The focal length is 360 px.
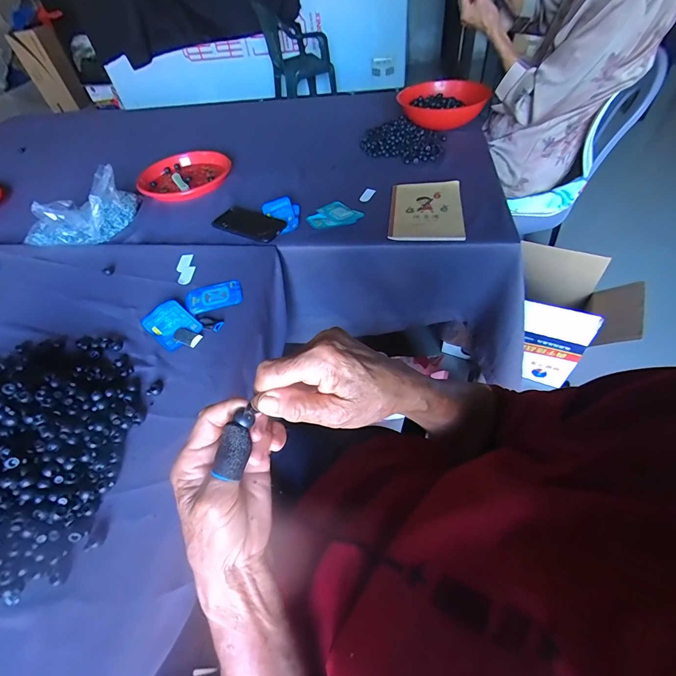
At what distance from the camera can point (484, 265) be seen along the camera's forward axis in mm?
693

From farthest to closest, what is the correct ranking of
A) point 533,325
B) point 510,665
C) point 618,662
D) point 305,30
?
point 305,30
point 533,325
point 510,665
point 618,662

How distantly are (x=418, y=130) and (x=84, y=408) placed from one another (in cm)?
97.9

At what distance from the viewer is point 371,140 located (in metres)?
0.953

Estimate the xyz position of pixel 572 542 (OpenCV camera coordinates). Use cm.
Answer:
(12.3, 10.7, 18.8)

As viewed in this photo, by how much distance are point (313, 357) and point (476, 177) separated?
0.755 metres

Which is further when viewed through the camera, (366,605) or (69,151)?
(69,151)

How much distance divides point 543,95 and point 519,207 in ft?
0.877

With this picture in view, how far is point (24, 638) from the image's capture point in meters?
0.344

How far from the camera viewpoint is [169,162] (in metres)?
0.972

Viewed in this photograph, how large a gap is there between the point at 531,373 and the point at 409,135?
0.751 meters

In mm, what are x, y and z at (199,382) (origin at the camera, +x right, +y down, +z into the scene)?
(-198, 63, 515)

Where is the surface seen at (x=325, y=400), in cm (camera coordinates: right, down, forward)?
(-0.8, 4.3, 24.6)

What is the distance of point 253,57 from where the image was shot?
7.418 ft

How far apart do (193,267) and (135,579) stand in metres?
0.498

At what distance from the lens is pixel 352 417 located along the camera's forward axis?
24.9 cm

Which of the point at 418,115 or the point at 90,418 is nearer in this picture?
the point at 90,418

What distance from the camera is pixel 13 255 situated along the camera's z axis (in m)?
0.764

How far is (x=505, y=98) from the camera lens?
837 mm

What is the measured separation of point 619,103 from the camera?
1430 mm

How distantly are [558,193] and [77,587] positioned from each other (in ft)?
4.076

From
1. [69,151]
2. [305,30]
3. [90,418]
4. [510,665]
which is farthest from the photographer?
[305,30]

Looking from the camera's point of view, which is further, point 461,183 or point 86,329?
point 461,183
